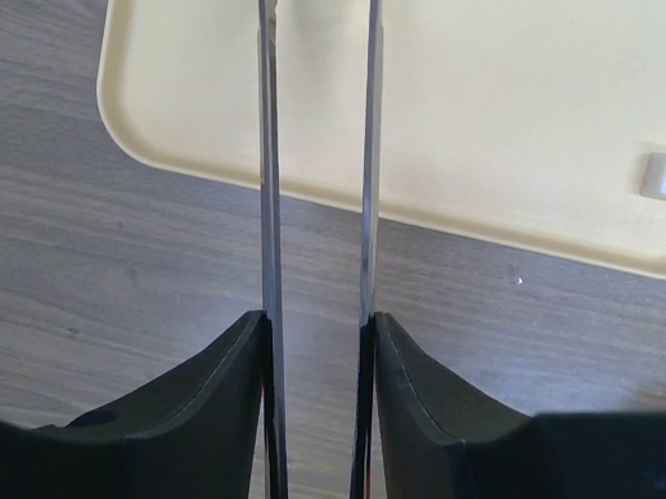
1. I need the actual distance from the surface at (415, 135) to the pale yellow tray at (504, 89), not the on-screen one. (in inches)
1.8 in
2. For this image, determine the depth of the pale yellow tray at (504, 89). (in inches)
9.3 in
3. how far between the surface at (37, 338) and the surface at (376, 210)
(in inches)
7.6 in
